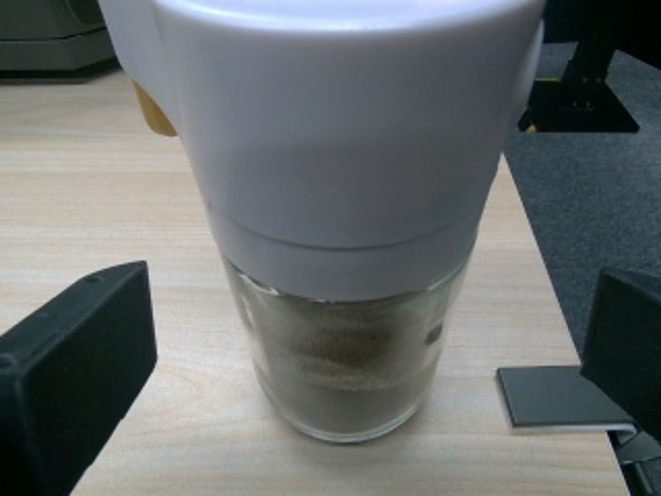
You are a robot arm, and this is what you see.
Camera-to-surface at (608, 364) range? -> Estimated at 0.084 m.
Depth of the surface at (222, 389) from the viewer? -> Maybe 0.152 m.
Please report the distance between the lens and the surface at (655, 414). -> Approximately 0.076 m.
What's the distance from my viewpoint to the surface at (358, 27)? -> The surface at (358, 27) sits about 0.049 m away.
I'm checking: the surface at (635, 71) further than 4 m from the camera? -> no
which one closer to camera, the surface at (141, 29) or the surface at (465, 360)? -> Pretty sure it's the surface at (141, 29).
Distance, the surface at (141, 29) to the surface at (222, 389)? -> It's about 0.118 m.
